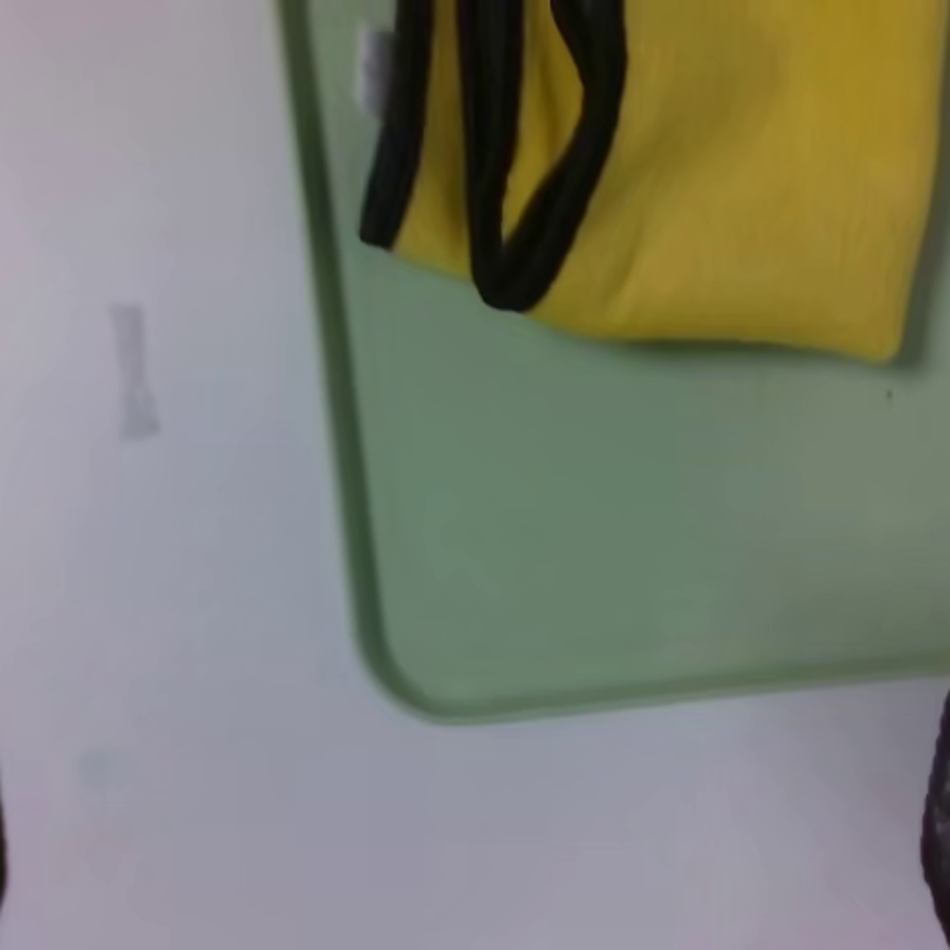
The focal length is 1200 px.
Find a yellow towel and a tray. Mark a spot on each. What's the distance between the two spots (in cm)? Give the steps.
Yellow towel: pixel (636, 169), depth ≈ 33.2 cm
Tray: pixel (588, 523), depth ≈ 38.9 cm
Offset across the image ≈ 10.0 cm
Depth offset = 38.9 - 33.2 = 5.7 cm
Distance = √(offset across the image² + depth offset²) = √(10.0² + 5.7²) = 11.5 cm
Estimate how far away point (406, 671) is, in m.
0.390
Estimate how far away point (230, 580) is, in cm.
38.7
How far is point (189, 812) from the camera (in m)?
0.391
